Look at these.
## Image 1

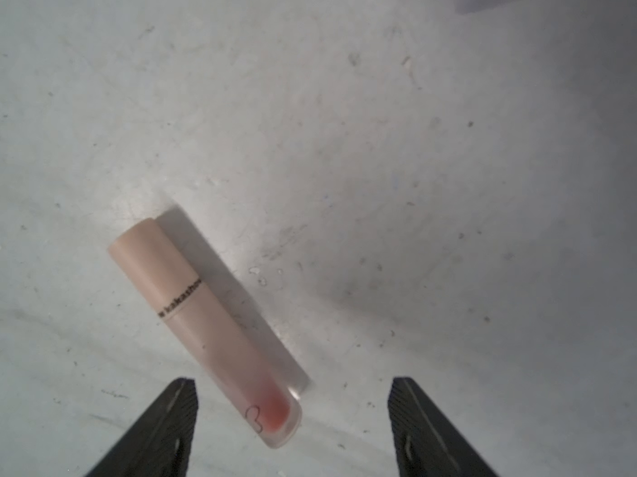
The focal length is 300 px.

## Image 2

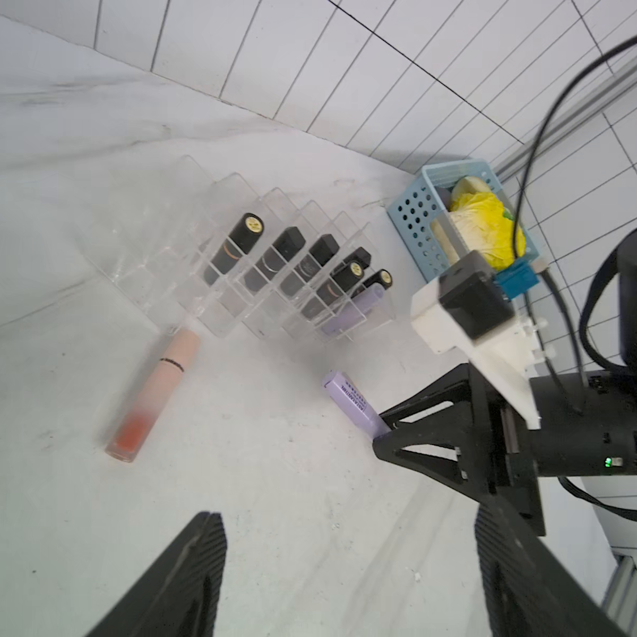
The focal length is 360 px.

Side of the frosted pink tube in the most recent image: left.
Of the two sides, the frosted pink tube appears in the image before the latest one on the left.
